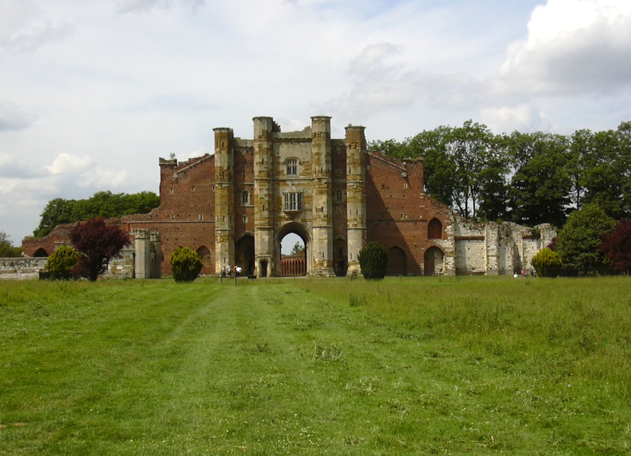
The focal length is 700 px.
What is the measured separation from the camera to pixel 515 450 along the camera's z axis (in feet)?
25.9

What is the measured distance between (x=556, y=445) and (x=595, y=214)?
54.6m

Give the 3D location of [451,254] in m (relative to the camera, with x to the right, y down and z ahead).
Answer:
(13.12, 2.53, 67.50)

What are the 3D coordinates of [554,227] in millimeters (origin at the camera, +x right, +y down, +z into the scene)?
(23816, -94, 69750)

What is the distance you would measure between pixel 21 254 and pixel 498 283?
173ft

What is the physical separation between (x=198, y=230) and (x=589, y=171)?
41082 mm

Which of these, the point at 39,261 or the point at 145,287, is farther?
the point at 39,261

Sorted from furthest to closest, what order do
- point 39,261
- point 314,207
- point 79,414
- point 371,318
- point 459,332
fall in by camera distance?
point 314,207
point 39,261
point 371,318
point 459,332
point 79,414

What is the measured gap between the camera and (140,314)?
21281 millimetres

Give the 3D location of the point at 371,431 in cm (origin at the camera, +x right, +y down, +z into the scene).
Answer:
(69, 249, 855)

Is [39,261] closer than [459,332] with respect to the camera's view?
No

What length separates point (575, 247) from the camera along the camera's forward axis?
5803 cm

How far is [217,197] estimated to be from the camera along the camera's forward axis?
217ft

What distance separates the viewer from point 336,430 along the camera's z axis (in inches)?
339

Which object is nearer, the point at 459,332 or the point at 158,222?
the point at 459,332

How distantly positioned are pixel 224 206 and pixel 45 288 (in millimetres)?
41034

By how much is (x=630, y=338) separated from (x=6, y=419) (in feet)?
37.3

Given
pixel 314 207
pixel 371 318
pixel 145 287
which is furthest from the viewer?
pixel 314 207

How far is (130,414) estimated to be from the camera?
9391 millimetres

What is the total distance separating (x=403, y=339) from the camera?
634 inches

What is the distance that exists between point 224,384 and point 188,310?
13630 millimetres

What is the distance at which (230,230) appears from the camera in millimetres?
66000

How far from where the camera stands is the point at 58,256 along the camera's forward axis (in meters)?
45.0
